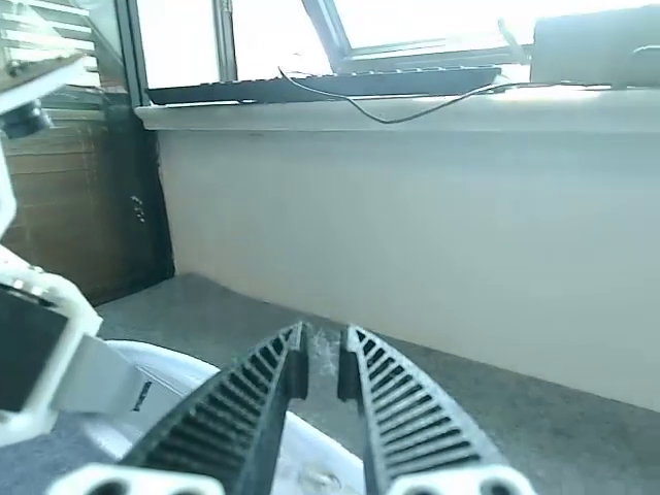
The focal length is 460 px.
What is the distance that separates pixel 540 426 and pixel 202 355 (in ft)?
1.125

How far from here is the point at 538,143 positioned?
0.387 metres

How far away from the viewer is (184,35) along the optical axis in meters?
0.699

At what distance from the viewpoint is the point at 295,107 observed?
0.488 metres

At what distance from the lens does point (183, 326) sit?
1.888 feet

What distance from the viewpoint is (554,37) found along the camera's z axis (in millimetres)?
364

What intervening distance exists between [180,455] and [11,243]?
643 mm

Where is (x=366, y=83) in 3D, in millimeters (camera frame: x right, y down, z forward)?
(22, -156, 438)

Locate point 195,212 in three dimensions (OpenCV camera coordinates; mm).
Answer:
(-219, -53, 691)

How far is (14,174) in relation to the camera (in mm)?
583

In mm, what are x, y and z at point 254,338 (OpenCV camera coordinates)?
(-103, 105, 540)

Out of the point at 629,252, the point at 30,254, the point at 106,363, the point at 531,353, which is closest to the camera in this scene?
the point at 106,363

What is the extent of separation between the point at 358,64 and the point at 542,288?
0.677m

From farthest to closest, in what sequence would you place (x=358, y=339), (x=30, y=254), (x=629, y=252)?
(x=30, y=254) > (x=629, y=252) > (x=358, y=339)

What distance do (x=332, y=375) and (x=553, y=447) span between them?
0.203 meters

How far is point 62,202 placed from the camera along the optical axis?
2.064ft

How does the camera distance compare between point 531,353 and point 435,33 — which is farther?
point 435,33

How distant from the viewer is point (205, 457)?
3.20 inches

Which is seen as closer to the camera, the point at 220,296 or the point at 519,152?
the point at 519,152

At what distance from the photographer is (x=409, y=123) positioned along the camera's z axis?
414 millimetres

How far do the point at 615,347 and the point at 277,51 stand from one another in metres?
0.724

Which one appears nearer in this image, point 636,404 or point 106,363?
point 106,363
